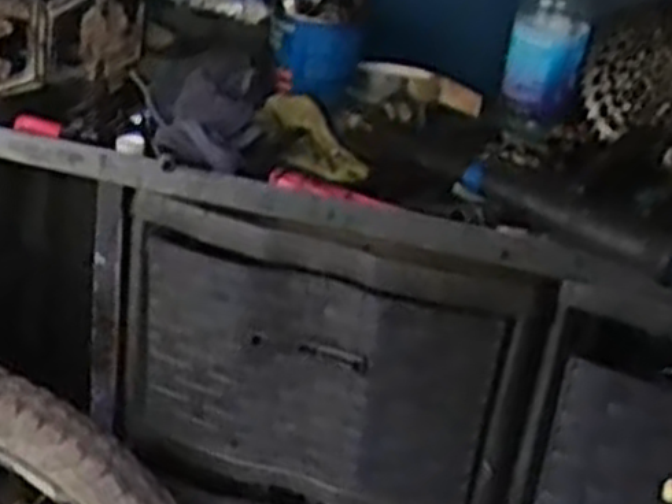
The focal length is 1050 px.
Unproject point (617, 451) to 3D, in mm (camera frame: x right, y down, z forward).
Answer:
(191, 136, 720)

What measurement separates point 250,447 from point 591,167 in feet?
1.271

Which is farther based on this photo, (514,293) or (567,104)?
(567,104)

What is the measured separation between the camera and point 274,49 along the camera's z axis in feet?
3.515

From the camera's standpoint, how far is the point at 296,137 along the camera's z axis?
0.842 m

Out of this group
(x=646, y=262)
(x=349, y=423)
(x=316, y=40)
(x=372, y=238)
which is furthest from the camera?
(x=316, y=40)

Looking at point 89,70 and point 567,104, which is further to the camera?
point 567,104

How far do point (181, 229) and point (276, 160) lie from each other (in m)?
0.098

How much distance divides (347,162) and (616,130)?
1.210ft

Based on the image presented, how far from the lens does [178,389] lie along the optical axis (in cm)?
90.4

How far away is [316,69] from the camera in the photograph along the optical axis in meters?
1.056

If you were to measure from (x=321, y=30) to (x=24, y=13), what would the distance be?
11.50 inches

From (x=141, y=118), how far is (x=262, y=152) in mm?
167

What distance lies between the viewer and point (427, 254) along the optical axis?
79.1 cm

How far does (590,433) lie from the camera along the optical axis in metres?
0.724

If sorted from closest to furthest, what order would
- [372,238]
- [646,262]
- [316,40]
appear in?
[646,262], [372,238], [316,40]

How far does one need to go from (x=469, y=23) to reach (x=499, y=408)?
0.479 metres

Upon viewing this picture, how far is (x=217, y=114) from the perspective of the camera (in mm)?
860

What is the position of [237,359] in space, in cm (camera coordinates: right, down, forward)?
(-8.3, 9.1, 87.5)

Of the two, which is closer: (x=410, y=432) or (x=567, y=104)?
(x=410, y=432)

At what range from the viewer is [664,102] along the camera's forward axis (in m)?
1.050

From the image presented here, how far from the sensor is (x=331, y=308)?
832 millimetres

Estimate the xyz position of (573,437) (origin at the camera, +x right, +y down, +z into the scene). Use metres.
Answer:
(0.166, 0.131, 0.741)
